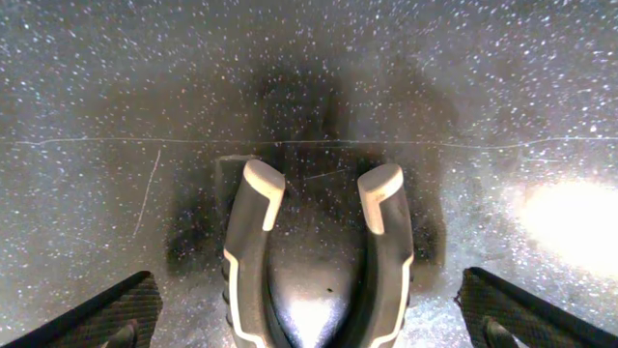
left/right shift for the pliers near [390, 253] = Right: 2.5 cm
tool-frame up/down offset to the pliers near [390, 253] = Up: 1.5 cm
